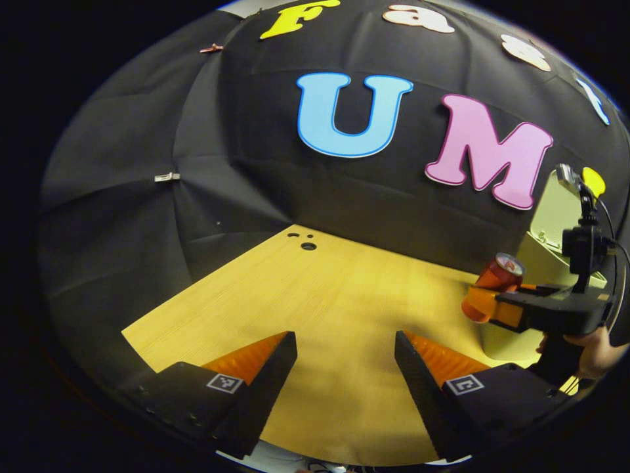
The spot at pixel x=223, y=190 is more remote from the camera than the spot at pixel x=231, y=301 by 0.301 m.
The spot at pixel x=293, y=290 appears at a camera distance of 0.487 m.
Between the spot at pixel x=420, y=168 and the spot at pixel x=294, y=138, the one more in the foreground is the spot at pixel x=420, y=168.
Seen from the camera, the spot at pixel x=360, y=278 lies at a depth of 0.558 m.
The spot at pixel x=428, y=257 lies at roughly 0.632 m from the camera.
